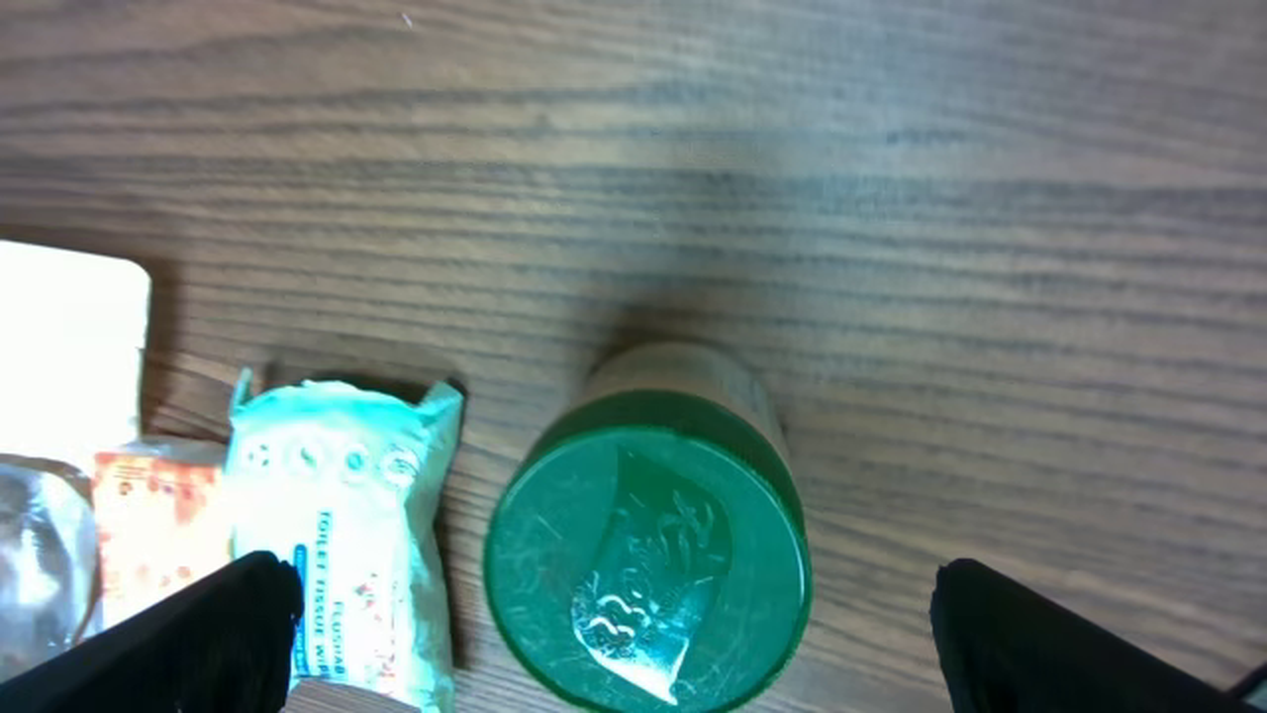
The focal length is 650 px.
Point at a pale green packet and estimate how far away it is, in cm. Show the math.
Position in the image: (341, 454)
Opposite edges: (234, 537), (434, 543)
Size in the image = sqrt((434 - 234)**2 + (543 - 537)**2) = 200 px
True size ~ 6.3 cm
Distance = focal length * true size / size in the image = 650 * 6.3 / 200 = 20.5 cm
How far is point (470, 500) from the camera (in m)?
0.221
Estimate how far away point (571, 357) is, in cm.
20.5
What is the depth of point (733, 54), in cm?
18.1
